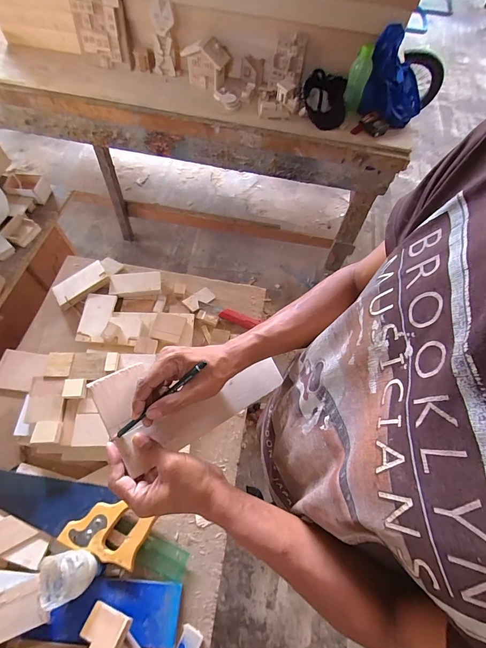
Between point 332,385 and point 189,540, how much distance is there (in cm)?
44.2

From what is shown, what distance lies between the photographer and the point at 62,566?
47.8cm

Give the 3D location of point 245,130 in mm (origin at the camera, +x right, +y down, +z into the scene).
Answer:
(9, -697, 1158)

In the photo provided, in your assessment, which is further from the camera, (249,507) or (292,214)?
(292,214)

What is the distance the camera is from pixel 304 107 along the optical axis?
45.99 inches

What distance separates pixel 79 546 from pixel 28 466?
0.594 ft

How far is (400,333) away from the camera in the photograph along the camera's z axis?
25.5 cm

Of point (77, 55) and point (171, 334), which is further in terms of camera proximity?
point (77, 55)

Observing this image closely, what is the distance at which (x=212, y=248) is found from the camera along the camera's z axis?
188.8cm

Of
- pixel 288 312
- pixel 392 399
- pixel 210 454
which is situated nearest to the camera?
pixel 392 399

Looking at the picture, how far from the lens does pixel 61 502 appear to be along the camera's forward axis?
57.9cm

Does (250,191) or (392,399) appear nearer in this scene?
(392,399)

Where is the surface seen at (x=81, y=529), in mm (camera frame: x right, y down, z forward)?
(-276, 351, 546)

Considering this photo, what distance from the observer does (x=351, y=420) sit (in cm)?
30.4

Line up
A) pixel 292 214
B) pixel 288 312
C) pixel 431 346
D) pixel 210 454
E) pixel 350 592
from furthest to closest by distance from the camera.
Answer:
pixel 292 214 → pixel 210 454 → pixel 288 312 → pixel 350 592 → pixel 431 346

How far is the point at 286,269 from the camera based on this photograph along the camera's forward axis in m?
1.792

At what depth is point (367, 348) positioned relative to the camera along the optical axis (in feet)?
0.945

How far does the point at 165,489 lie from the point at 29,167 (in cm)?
242.8

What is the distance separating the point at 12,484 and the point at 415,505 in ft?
2.233

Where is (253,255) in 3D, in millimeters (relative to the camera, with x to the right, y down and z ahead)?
(64, -399, 1875)

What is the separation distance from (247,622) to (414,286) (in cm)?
135.8

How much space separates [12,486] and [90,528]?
17.5cm

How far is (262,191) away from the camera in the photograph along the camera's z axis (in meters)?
2.054
